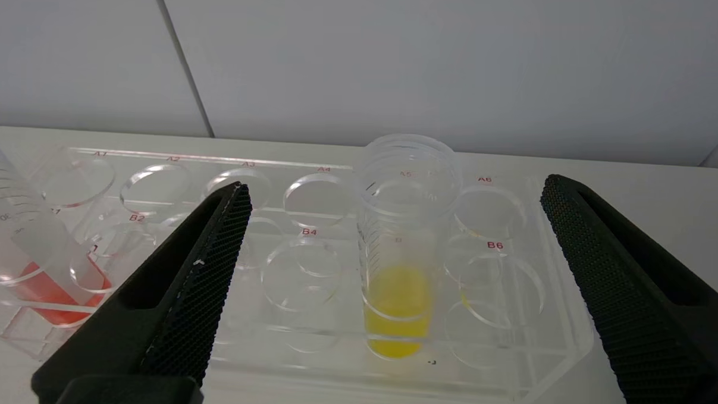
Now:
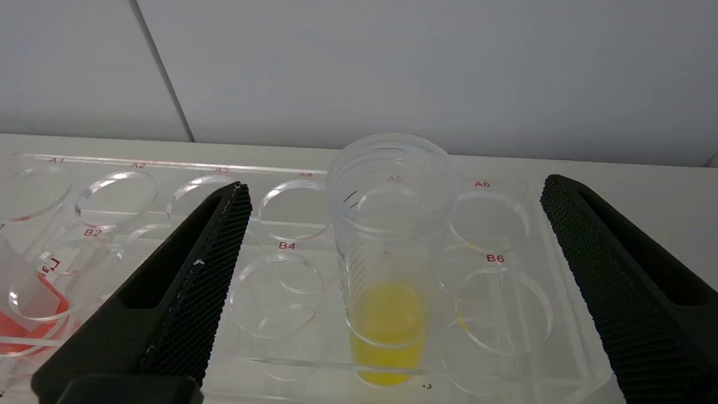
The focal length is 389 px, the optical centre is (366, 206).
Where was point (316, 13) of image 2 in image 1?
[333, 21]
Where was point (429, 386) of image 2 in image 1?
[434, 362]
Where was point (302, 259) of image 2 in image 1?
[319, 245]
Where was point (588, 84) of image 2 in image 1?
[584, 87]
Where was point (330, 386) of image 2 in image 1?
[346, 356]
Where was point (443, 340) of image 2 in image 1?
[447, 318]
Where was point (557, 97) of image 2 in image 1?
[555, 98]
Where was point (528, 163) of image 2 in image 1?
[528, 160]
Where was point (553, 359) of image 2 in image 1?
[546, 336]
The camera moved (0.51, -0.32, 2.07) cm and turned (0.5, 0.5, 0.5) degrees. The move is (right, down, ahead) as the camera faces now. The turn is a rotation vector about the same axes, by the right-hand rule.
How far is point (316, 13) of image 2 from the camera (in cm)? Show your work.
Same point in image 1: (333, 21)
Lens distortion: small
Without the rotation = (333, 21) rotated by (-0.5, -0.5, -0.5) degrees = (328, 25)
Parallax in x = 328 - 316 = 12 px
Pixels from centre = 328 - 366 = -38 px
Depth = (focal length × move right - pixels from centre × move ahead) / parallax = (389 × 0.51 - (-38) × 2.07) / 12 = (198.39 - (-78.66)) / 12 = 277.05 / 12 = 23.1 cm
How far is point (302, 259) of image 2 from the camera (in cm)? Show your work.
Same point in image 1: (319, 245)
Lens distortion: small
Without the rotation = (319, 245) rotated by (-0.5, -0.5, -0.5) degrees = (316, 249)
Parallax in x = 316 - 302 = 14 px
Pixels from centre = 316 - 366 = -50 px
Depth = (focal length × move right - pixels from centre × move ahead) / parallax = (389 × 0.51 - (-50) × 2.07) / 14 = (198.39 - (-103.5)) / 14 = 301.89 / 14 = 21.6 cm
